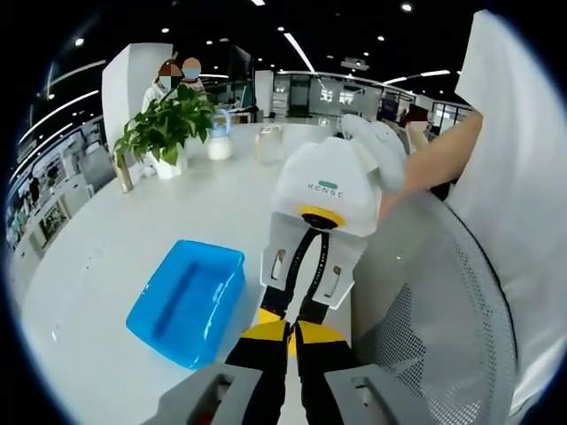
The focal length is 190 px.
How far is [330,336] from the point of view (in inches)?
3.38

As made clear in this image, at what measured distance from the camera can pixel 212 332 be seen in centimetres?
17.4

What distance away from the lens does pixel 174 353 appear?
0.136 meters

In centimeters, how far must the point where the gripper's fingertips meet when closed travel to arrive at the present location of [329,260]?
5.5

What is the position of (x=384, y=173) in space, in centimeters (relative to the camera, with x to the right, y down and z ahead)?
(5.1, -3.2, 9.4)

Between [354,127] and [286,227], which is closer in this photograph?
[354,127]

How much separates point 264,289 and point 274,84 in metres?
5.880

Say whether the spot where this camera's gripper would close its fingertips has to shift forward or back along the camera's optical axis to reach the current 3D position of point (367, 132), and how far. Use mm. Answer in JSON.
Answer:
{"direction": "back", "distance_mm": 23}

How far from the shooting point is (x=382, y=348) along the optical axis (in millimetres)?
204

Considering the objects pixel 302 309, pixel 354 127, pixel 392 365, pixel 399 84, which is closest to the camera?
pixel 354 127

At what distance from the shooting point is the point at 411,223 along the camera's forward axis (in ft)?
0.826

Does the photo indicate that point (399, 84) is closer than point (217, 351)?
No

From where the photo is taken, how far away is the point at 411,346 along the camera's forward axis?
18.5 cm

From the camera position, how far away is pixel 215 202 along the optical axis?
43.9 cm

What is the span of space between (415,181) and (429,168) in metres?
0.033

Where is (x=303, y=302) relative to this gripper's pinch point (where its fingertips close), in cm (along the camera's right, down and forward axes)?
(0.4, 0.4, 3.7)

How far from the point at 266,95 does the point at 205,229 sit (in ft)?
18.802

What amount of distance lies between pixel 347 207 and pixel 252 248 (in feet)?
0.859

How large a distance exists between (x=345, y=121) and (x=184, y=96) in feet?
2.047

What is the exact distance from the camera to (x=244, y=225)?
0.376 meters

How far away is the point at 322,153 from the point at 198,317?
25.3cm

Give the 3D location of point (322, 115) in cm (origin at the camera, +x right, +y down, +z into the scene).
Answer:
(77.3, -330.3, 466.0)

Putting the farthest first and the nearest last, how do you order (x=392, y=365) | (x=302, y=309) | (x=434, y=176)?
1. (x=434, y=176)
2. (x=392, y=365)
3. (x=302, y=309)

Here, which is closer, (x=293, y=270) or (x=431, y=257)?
(x=293, y=270)

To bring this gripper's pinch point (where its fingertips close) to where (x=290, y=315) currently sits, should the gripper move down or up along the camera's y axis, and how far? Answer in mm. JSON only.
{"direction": "down", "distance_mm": 58}

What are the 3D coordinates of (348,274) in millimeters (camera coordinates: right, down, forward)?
(44, 38, 149)

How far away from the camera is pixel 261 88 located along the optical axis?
4.290 meters
